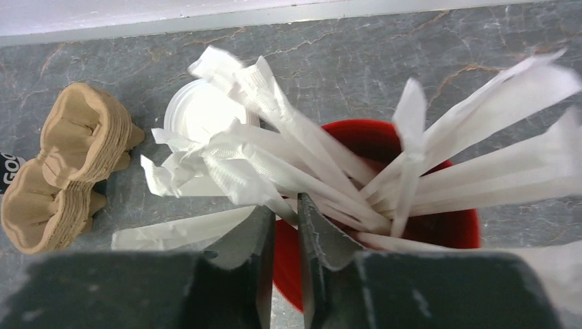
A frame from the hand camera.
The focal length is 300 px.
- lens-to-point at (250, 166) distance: 12.9 centimeters
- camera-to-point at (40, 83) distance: 50.5 centimeters
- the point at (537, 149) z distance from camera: 8.6 centimeters
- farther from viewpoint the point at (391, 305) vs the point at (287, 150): the point at (287, 150)
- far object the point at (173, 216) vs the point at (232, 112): the point at (173, 216)
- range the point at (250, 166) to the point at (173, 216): 27.8 centimeters
